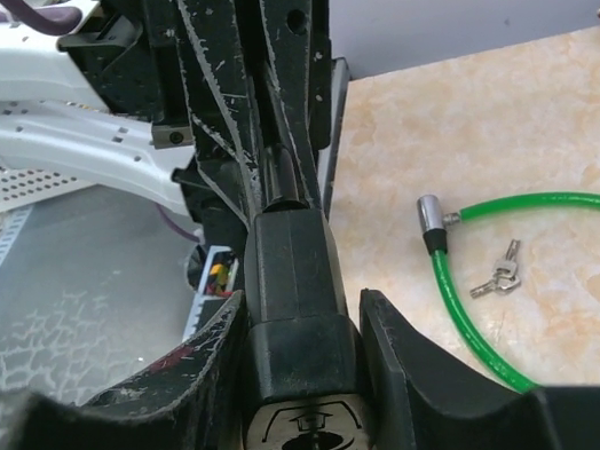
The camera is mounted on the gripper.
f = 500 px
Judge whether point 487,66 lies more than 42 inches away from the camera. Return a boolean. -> False
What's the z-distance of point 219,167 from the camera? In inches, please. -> 8 inches
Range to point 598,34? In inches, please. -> 20 inches
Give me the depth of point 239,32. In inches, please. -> 7 inches
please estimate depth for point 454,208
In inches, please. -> 18 inches
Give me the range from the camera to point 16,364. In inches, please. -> 22 inches
